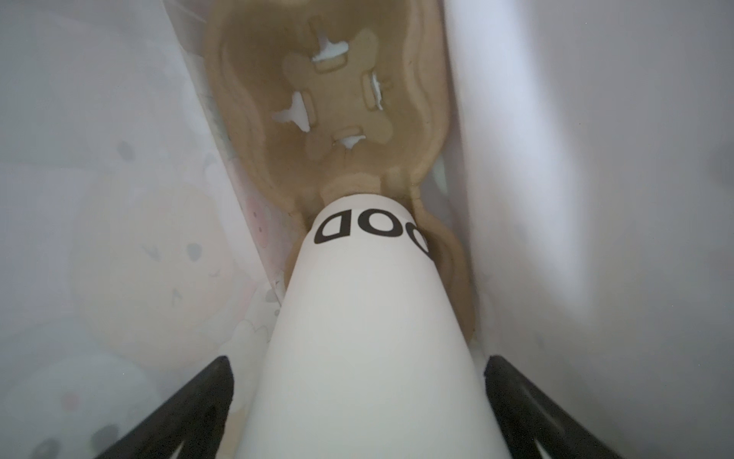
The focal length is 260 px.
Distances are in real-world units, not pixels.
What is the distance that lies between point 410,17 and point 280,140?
0.251 feet

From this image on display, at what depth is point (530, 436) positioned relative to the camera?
0.077 meters

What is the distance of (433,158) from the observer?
0.118m

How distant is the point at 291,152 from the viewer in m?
0.136

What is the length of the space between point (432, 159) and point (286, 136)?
7.5cm

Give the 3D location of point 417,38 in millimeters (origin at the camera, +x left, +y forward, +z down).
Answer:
(-24, 103, -69)

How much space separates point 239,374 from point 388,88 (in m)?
0.156

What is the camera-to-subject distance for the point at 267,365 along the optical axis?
0.078 meters

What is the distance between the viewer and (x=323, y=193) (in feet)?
0.440

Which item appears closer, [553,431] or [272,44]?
[553,431]

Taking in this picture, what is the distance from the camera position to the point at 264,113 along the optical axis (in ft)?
0.410

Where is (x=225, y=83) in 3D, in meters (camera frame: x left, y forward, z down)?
(0.061, 0.118, -0.059)

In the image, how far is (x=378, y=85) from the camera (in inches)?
5.11

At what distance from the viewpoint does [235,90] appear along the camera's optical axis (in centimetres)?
11.9

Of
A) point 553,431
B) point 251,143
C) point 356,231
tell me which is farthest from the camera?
point 251,143

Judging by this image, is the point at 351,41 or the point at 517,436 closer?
the point at 517,436

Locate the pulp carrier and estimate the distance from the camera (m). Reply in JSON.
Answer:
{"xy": [330, 91], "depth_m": 0.135}

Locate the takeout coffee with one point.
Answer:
(358, 293)

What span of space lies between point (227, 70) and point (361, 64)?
0.062 metres
